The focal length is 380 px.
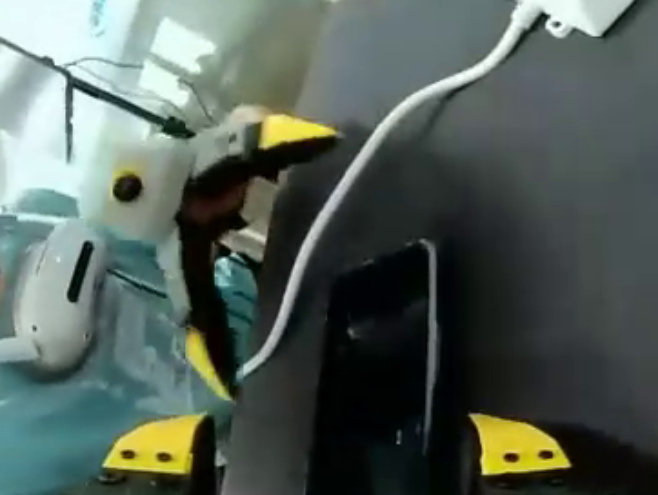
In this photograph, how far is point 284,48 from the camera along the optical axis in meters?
0.975

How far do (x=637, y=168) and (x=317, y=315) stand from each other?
183 millimetres

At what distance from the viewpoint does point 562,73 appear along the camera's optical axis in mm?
130

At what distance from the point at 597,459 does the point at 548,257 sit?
68 mm

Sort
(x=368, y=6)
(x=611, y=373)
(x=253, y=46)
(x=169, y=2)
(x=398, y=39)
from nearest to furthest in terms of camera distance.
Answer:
1. (x=611, y=373)
2. (x=398, y=39)
3. (x=368, y=6)
4. (x=169, y=2)
5. (x=253, y=46)

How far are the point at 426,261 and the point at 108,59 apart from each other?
4.167 feet

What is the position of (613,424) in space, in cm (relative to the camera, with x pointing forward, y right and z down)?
(7.4, 7.6, 4.9)

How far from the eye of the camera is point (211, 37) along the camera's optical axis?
3.075 feet

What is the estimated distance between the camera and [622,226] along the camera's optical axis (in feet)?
0.304

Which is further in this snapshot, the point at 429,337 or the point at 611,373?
the point at 429,337

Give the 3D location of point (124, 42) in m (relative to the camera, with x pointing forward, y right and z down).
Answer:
(0.924, -0.627, -0.613)

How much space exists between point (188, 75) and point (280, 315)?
1.086 m

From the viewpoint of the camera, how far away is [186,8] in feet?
2.759

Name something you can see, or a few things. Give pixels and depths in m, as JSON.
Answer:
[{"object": "phone", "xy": [378, 441], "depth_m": 0.141}]

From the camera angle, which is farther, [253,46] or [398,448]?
[253,46]

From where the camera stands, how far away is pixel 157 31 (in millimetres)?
905

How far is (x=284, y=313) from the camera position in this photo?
232mm

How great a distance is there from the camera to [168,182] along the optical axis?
240 mm
